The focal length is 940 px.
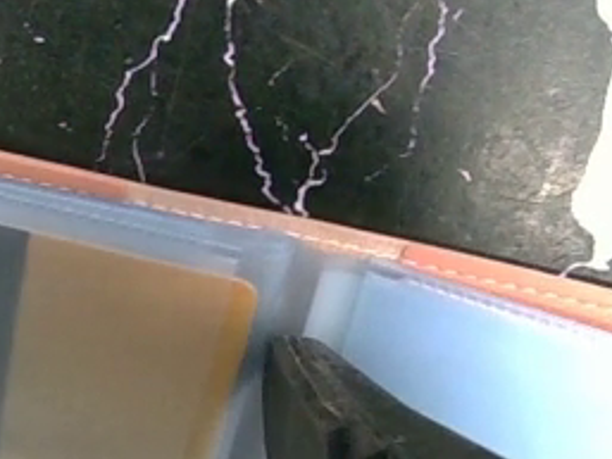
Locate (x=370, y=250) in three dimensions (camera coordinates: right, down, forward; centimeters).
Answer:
(0.9, 0.3, 14.7)

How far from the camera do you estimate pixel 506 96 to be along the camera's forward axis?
0.457ft

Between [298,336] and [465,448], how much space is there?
0.175 ft

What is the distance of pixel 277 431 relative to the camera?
0.473ft

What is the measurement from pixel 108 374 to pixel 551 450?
0.071 metres

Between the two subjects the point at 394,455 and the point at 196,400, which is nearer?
the point at 394,455

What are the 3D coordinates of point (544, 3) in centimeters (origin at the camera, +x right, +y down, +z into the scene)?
(3.1, -3.1, 13.5)

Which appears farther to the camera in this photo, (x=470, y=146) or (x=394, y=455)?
(x=470, y=146)

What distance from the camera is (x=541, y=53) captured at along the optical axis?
5.39 inches

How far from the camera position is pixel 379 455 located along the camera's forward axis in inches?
3.74

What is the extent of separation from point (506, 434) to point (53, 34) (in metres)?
0.094

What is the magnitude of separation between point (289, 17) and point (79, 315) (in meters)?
0.056

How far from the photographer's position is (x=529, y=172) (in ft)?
0.470

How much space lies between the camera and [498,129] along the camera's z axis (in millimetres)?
141

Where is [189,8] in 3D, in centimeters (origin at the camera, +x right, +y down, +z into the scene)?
(-1.7, -3.2, 13.5)

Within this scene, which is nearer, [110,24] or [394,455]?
[394,455]

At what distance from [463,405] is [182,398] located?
0.044 meters

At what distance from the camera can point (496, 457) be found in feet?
0.318

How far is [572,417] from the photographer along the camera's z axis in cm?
15.3

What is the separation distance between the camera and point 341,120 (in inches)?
5.55
